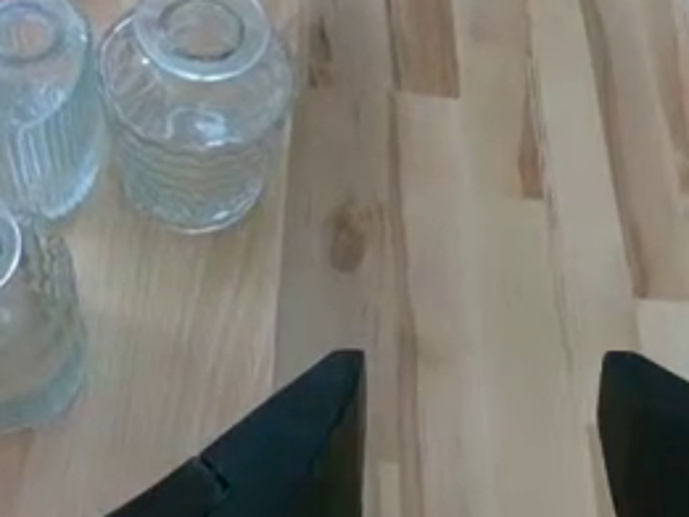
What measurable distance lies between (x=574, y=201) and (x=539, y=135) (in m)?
0.045

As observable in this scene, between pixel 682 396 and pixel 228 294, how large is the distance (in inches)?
11.41

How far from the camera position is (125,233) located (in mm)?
369

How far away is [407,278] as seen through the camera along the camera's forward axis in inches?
17.03

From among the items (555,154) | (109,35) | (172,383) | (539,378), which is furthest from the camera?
(555,154)

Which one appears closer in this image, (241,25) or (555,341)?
(241,25)

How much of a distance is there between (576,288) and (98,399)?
246 millimetres

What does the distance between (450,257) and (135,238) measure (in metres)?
0.161

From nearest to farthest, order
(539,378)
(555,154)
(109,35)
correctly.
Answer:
1. (109,35)
2. (539,378)
3. (555,154)

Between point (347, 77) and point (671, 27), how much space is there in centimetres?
23.3

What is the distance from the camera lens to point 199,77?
0.305m

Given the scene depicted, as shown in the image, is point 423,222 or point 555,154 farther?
point 555,154

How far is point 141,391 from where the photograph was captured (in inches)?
13.39

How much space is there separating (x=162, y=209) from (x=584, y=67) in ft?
0.951

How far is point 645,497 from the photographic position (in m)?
0.088

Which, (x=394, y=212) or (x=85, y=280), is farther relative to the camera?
(x=394, y=212)

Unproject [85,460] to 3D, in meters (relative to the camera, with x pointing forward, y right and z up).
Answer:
(0.325, -0.094, -0.074)

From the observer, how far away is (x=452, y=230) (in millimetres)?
449

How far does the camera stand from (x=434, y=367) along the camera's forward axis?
414mm

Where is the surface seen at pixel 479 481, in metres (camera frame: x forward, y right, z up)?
(0.391, 0.063, -0.102)

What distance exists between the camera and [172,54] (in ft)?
1.000

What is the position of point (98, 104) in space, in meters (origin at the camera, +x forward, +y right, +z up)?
(0.342, -0.095, 0.061)

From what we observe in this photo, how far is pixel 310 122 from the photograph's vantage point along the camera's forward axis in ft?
1.524
